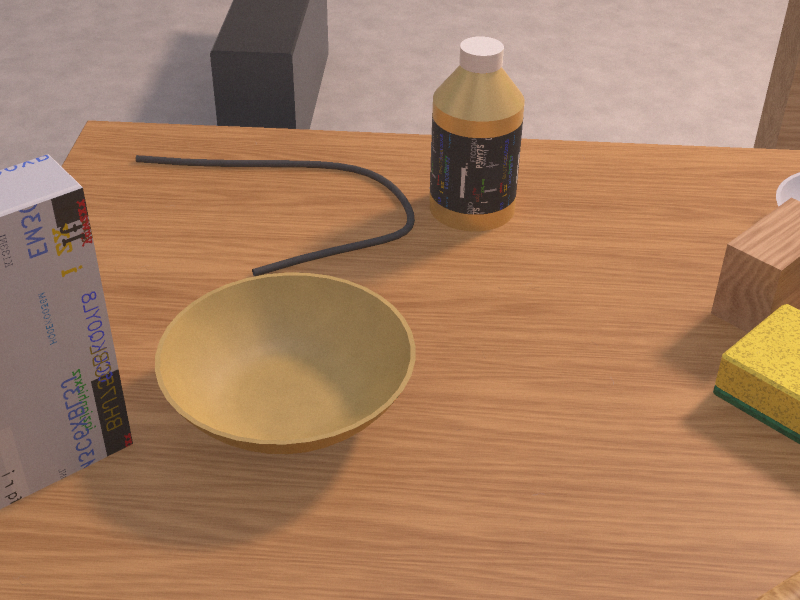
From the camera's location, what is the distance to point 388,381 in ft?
2.170

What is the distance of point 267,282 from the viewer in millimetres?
707

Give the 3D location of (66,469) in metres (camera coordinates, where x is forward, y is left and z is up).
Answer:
(0.623, 0.187, -0.095)

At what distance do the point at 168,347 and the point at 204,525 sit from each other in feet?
0.375

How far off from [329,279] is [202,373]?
100 mm

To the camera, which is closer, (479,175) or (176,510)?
(176,510)

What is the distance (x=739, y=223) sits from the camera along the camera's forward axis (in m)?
0.833

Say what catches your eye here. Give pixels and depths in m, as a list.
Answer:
- bowl [285, 361]: 0.700 m

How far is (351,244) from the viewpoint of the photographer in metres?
0.796

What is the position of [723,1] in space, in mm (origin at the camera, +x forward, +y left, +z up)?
(2905, -845, 780)

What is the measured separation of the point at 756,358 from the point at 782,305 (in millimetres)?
61

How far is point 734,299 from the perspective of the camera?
729mm

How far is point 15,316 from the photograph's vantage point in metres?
0.550

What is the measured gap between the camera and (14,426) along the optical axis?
0.584 metres

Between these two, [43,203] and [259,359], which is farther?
[259,359]

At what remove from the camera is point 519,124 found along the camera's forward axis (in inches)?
30.87

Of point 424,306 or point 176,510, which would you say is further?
point 424,306

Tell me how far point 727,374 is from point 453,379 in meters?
0.166
